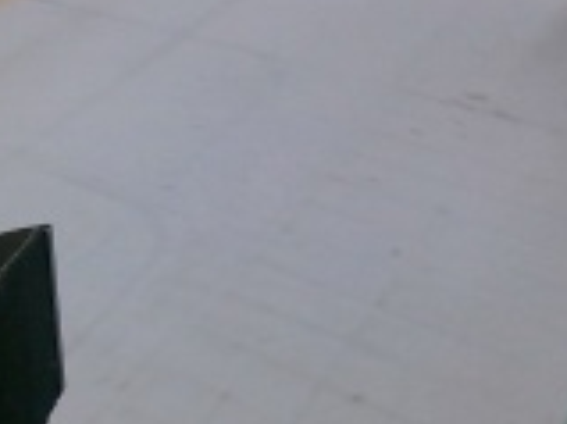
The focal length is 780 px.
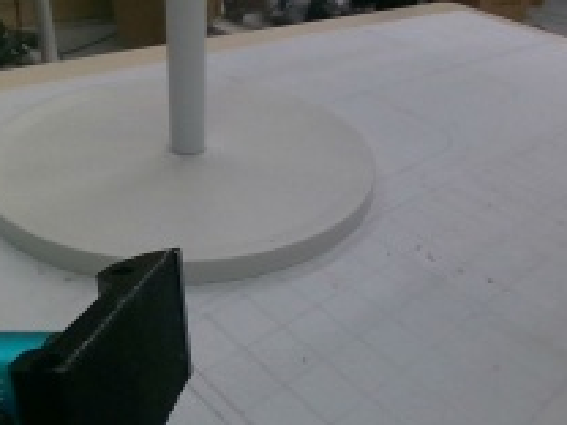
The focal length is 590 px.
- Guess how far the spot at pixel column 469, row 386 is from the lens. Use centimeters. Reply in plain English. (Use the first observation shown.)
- The z-distance from the camera to the spot at pixel column 469, row 386 is 24 cm.
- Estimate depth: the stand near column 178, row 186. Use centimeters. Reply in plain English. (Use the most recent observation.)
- The stand near column 178, row 186 has a depth from the camera of 31 cm.
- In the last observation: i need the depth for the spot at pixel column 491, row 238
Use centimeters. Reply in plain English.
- The spot at pixel column 491, row 238 has a depth from the camera of 31 cm.
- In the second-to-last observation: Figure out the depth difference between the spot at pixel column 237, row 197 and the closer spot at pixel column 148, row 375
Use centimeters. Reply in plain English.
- How much farther the spot at pixel column 237, row 197 is than the spot at pixel column 148, row 375 from the camera: 7 cm.
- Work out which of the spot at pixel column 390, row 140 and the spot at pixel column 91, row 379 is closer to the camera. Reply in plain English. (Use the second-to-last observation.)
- Between the spot at pixel column 390, row 140 and the spot at pixel column 91, row 379, the one that comes first in depth is the spot at pixel column 91, row 379.
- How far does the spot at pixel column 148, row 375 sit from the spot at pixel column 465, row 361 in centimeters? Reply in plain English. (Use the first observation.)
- The distance separating the spot at pixel column 465, row 361 and the spot at pixel column 148, row 375 is roughly 10 cm.
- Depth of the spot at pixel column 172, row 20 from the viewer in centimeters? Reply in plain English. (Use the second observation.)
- The z-distance from the camera to the spot at pixel column 172, row 20 is 30 cm.
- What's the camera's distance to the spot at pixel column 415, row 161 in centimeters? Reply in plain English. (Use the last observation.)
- The photo places the spot at pixel column 415, row 161 at a depth of 38 cm.
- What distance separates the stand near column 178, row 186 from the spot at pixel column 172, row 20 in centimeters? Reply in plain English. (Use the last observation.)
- The distance separating the stand near column 178, row 186 and the spot at pixel column 172, row 20 is roughly 8 cm.
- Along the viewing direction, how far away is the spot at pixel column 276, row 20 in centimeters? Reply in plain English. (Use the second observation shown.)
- The camera depth at the spot at pixel column 276, row 20 is 276 cm.
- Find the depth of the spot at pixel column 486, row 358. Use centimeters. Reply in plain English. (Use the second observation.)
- The estimated depth of the spot at pixel column 486, row 358 from the camera is 23 cm.
